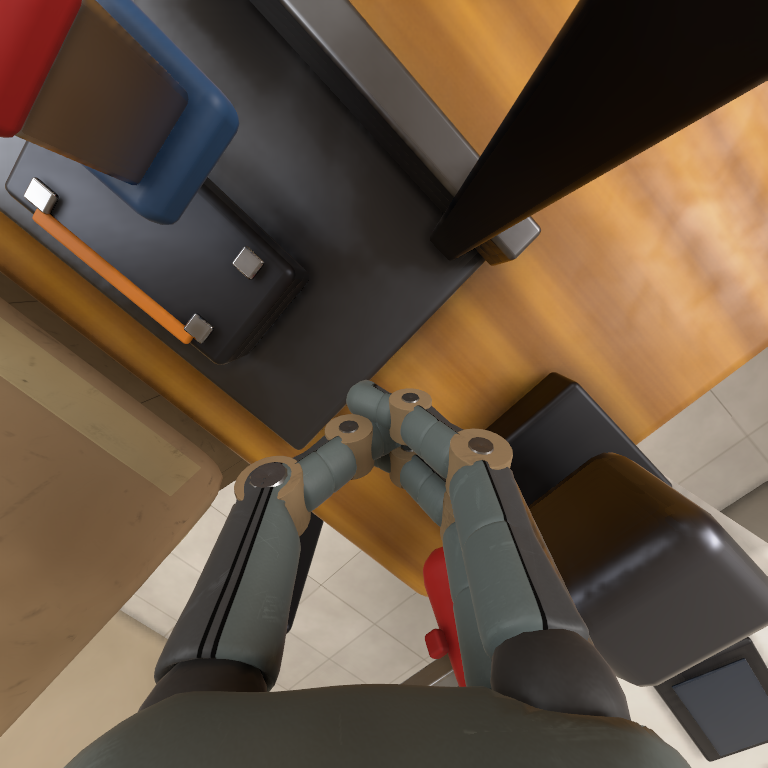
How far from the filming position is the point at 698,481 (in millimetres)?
1066

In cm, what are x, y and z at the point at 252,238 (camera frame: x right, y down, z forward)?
(-6.4, -7.1, 15.0)

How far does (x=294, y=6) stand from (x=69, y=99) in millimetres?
107

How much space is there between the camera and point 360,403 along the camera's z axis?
0.10 meters

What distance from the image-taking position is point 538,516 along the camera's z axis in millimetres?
167

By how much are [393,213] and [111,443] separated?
0.22m

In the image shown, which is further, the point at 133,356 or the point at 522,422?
the point at 133,356

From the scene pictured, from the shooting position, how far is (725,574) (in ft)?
0.38

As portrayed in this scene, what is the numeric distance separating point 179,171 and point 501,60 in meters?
0.18

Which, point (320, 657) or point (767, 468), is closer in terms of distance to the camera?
point (767, 468)

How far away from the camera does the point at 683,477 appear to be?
41.84 inches

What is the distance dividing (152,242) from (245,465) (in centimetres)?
49.1

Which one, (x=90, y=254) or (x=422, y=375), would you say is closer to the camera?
(x=90, y=254)

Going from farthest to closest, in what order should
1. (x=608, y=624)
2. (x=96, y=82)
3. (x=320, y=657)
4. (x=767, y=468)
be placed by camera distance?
(x=320, y=657), (x=767, y=468), (x=608, y=624), (x=96, y=82)

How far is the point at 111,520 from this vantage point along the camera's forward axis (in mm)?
158

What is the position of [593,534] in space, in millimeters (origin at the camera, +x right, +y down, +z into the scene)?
(95, 68, 139)

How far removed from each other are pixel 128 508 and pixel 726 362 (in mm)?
392

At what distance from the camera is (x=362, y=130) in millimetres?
166

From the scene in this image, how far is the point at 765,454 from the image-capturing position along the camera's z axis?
3.382 ft

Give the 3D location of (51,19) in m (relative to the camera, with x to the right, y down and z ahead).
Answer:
(-0.067, -0.074, 0.062)

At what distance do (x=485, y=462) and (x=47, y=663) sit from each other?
224 mm

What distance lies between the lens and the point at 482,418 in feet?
0.76

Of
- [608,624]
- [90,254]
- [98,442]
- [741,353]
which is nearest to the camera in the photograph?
[608,624]
